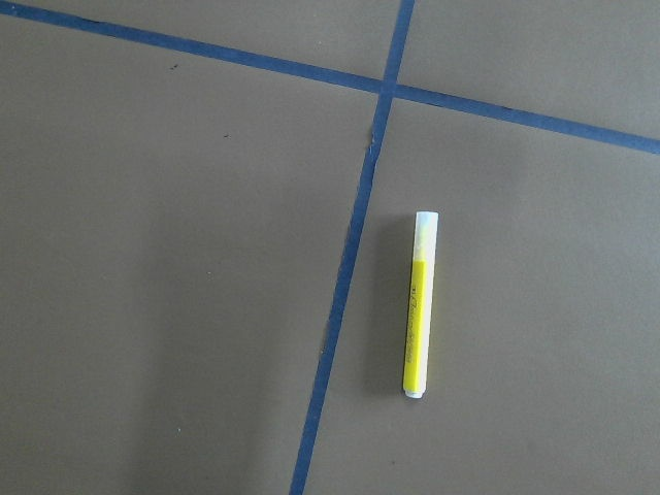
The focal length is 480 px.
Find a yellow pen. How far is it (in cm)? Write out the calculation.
Location: (427, 219)
Opposite edges: (413, 397), (427, 211)
Apparent size = √((427 − 413)² + (397 − 211)²) = 187 px
Physical size ≈ 13.4 cm
Distance = focal length × physical size ÷ apparent size = 480 × 13.4 ÷ 187 = 34.4 cm
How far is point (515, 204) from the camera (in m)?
0.354
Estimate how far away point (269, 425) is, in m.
0.354
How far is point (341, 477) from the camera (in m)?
0.352
